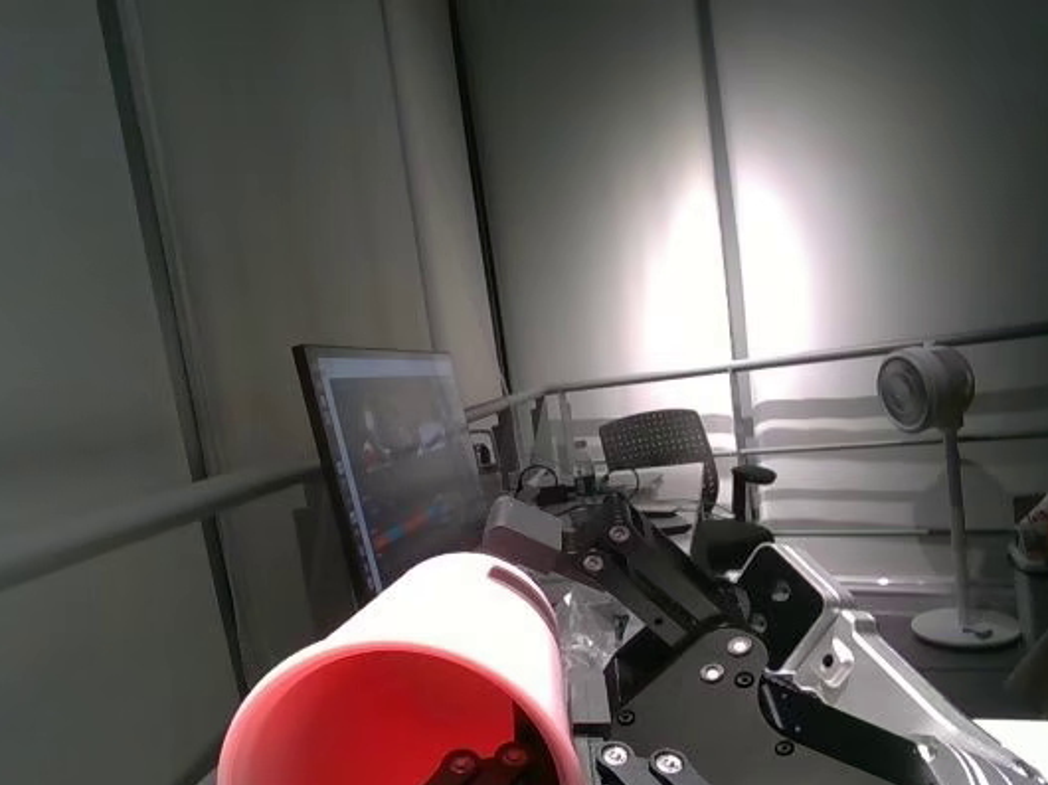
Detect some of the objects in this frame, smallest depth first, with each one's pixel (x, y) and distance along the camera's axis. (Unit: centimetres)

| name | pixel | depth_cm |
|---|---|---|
| black computer monitor | [392, 436] | 120.8 |
| white pedestal fan | [920, 388] | 243.8 |
| black office chair | [657, 437] | 285.0 |
| clear plastic bottle | [584, 467] | 324.1 |

